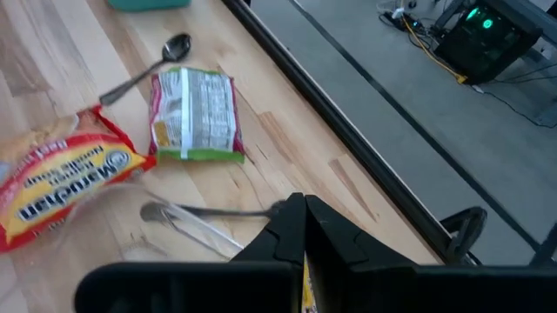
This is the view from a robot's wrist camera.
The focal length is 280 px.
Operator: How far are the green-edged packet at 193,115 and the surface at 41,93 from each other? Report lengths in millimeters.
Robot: 196 mm.
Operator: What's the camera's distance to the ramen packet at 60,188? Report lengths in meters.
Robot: 0.256 m.
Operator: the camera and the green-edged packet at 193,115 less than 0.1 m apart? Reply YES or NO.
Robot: NO.
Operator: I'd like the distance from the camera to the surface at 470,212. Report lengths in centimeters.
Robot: 40.0 cm.
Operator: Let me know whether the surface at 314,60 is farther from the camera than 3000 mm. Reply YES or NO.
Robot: NO.
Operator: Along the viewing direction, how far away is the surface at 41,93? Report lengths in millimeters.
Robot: 347 mm.
